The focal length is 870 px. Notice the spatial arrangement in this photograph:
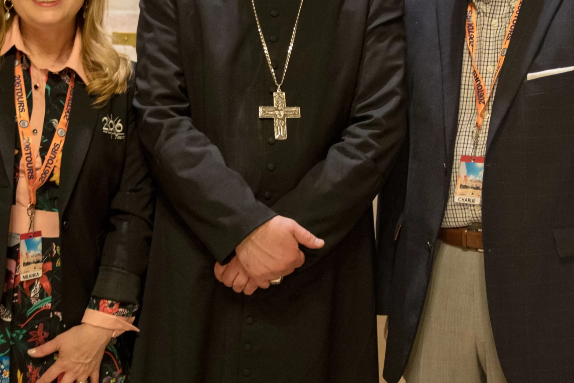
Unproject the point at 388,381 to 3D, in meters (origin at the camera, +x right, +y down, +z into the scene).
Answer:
(0.24, 0.45, 2.13)

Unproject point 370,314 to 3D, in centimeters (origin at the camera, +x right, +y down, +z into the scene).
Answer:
(20, 29, 213)

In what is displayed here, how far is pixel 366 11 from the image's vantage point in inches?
83.8

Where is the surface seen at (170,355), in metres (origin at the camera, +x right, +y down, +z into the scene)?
(-0.27, 0.38, 2.06)

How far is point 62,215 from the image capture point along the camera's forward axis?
201cm

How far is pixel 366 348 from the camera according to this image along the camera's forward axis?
6.97ft

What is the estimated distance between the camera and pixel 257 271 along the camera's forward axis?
192 cm

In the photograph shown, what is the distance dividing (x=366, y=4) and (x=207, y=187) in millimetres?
623

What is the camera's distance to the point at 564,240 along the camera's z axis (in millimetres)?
1979

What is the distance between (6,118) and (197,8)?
53cm

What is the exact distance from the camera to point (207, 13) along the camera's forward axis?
6.86ft

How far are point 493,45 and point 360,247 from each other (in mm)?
575

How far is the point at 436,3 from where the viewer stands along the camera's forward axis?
7.15ft

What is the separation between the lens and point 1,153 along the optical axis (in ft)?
6.54

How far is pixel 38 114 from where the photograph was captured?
2.05 m

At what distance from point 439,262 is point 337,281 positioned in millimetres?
249

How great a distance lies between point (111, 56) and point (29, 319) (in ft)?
2.14

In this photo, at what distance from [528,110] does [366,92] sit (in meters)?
0.37
